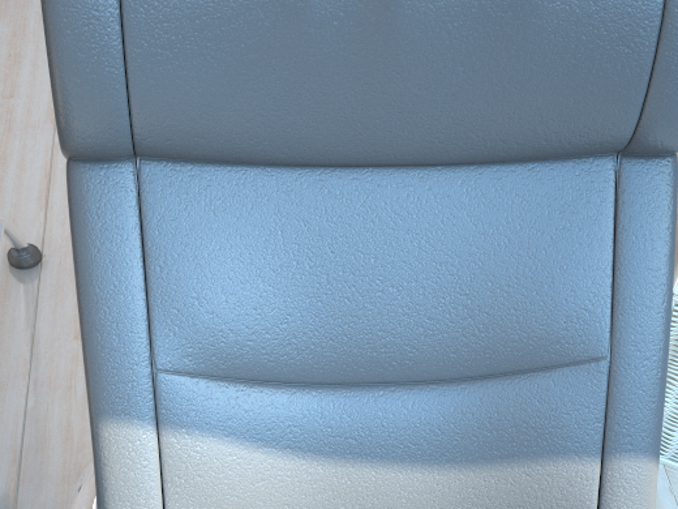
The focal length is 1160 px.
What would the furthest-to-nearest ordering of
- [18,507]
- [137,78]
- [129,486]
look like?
[18,507] > [129,486] > [137,78]

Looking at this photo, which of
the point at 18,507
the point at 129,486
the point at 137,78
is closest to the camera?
the point at 137,78

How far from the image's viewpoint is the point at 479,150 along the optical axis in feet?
4.40

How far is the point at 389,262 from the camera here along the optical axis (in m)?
1.36

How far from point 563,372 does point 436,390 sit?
0.15 meters

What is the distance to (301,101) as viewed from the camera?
127cm

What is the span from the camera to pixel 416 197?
1360mm

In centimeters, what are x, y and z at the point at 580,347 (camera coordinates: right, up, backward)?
(29, -11, -137)

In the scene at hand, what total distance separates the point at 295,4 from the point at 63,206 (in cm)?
161

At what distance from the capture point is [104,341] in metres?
1.29

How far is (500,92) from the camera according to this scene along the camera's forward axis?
129 cm

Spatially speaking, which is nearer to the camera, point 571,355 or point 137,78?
point 137,78

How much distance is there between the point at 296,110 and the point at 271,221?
14 centimetres

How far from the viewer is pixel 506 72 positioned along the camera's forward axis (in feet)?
4.19

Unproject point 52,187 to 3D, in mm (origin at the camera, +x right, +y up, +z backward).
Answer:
(-674, 157, -2738)

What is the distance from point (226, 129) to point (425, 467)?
1.53 ft

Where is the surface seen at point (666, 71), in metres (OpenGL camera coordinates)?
(0.35, 0.20, -1.27)

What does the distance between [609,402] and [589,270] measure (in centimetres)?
16

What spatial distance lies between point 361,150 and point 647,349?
41 cm

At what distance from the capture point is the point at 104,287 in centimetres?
129

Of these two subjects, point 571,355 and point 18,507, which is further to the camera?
point 18,507

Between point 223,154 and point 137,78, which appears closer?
point 137,78

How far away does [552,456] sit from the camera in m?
1.37
